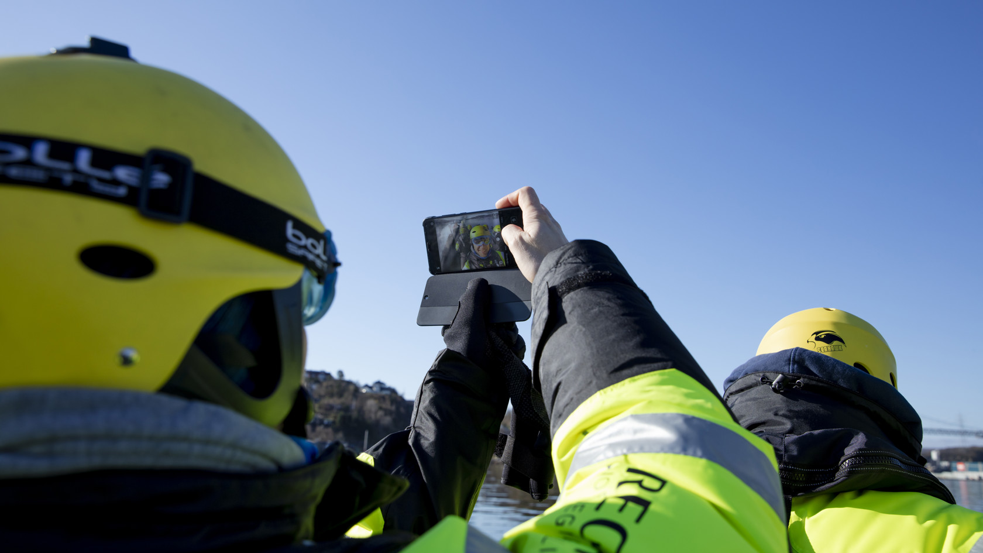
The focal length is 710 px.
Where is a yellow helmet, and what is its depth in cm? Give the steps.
Position in the image: (834, 339)
Opposite edges: (774, 324), (893, 356)
Size in the image = √((893 - 774)² + (356 - 324)²) = 123 px
True size ≈ 20.2 cm
Distance = focal length · true size / size in the image = 710 · 20.2 / 123 = 116.6 cm
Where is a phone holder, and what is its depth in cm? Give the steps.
Position in the image: (457, 284)
Opposite edges: (420, 301), (532, 292)
Size in the image = √((532 - 420)² + (301 - 292)²) = 112 px
True size ≈ 15.4 cm
Distance = focal length · true size / size in the image = 710 · 15.4 / 112 = 97.6 cm
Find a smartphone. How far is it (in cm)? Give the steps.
Position in the image: (469, 241)
Opposite edges: (426, 249), (521, 225)
Size in the image = √((521 - 426)² + (249 - 225)²) = 98 px
True size ≈ 13.9 cm
Distance = focal length · true size / size in the image = 710 · 13.9 / 98 = 100.7 cm
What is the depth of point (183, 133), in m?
0.52
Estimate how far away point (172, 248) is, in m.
0.50
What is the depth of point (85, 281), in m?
0.47
